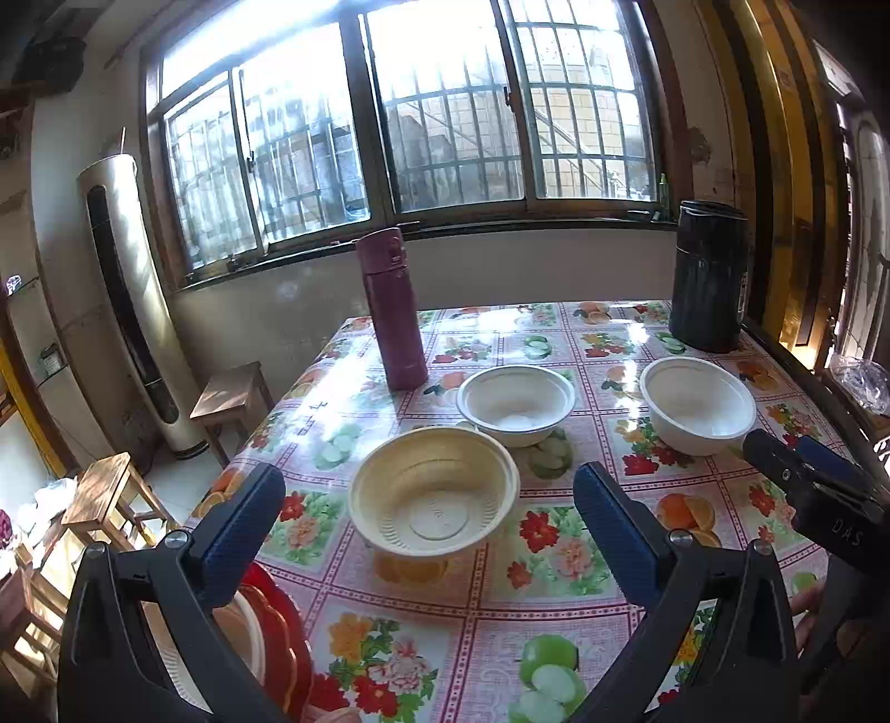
Find the true width of the maroon flask. Measure in centimetres. Just the number. Answer: 6.1
What's the length of the vector from the maroon flask at (381, 249) to the cream bowl at (702, 410)? Measure in centimetres. Just the number. Answer: 45.0
